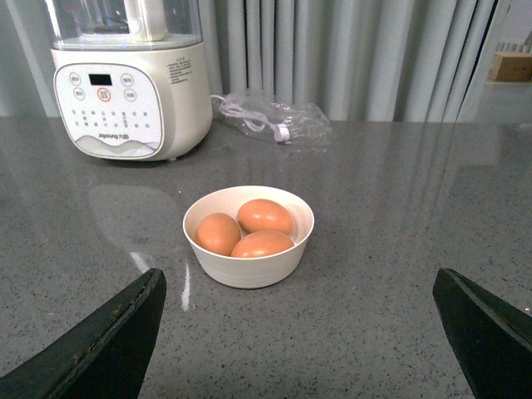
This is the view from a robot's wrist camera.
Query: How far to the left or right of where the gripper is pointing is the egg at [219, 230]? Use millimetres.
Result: About 51 millimetres left.
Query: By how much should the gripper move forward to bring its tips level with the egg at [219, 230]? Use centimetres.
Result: Around 16.5 centimetres forward.
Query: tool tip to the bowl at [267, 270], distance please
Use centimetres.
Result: That's about 17.2 centimetres.
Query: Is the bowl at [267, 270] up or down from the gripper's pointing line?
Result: Go down.
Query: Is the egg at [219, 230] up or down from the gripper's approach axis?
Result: You'd move down.
